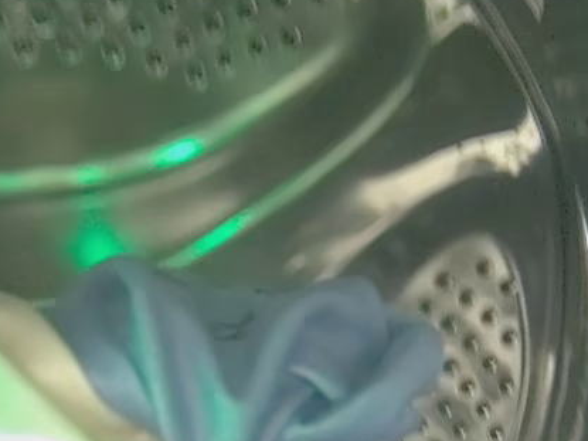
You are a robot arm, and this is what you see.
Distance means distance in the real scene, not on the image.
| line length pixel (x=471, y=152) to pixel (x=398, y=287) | 7 cm. |
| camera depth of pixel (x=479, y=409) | 35 cm. |
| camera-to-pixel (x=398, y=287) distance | 33 cm. |
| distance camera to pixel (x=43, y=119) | 28 cm. |
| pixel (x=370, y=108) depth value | 31 cm. |
